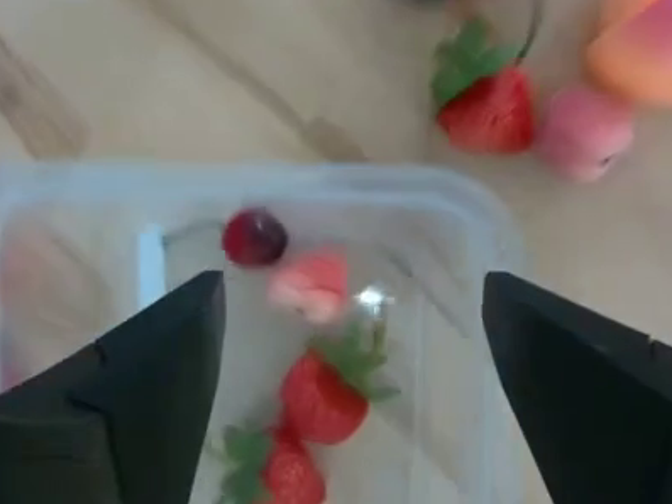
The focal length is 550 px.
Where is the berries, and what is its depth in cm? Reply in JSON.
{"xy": [319, 389], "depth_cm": 21.1}
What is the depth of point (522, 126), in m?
0.186
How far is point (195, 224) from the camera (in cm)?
22.7
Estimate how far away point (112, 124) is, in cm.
23.5
